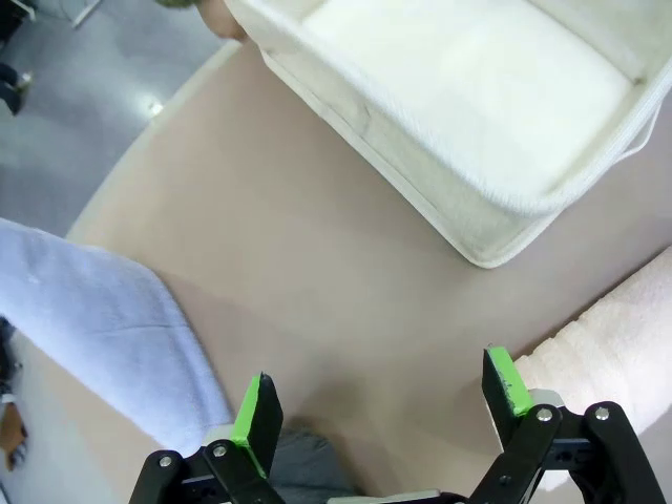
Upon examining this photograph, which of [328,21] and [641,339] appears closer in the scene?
[641,339]

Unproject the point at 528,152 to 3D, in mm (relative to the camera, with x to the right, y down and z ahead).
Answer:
(139, -75, 243)

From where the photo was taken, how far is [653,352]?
5.77 inches

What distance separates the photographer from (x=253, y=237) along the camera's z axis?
0.976 ft

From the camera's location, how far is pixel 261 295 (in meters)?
0.29

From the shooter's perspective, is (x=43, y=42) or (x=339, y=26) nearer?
(x=339, y=26)

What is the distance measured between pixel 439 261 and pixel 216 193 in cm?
19.0

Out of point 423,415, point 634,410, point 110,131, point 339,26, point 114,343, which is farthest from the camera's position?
point 110,131

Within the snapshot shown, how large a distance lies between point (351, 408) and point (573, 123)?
272 mm

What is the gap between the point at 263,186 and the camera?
0.30 meters

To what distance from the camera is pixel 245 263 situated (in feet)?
0.98

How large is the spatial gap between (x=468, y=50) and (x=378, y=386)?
26.8 cm

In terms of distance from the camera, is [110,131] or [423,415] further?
[110,131]

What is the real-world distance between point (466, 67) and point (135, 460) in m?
0.47

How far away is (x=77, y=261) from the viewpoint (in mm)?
224

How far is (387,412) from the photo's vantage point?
0.26 meters

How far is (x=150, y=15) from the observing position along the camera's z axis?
1.63 m

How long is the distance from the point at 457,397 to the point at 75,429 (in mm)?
412

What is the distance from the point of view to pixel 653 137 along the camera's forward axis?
22.0 cm

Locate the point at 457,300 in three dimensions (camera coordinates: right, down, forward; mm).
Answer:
(85, 30, 253)

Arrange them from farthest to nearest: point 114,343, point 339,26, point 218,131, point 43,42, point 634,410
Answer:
point 43,42 → point 218,131 → point 339,26 → point 114,343 → point 634,410

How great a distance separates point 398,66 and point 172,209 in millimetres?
229

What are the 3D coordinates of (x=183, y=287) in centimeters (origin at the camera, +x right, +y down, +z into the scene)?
(-13.1, 2.6, 31.1)
